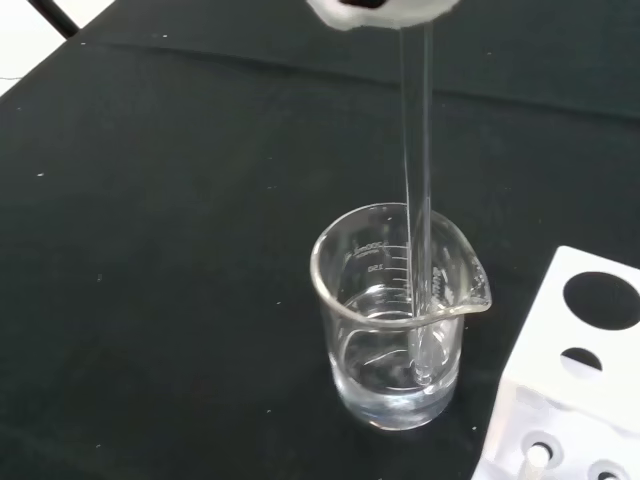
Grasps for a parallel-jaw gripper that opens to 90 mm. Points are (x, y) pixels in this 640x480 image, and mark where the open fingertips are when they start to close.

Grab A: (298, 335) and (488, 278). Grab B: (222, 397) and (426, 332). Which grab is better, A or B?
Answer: A

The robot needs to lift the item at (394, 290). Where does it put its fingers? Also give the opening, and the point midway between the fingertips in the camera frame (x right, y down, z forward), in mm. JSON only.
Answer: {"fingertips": [[298, 301], [502, 301]], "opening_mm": 90, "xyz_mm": [34, 27, 272]}

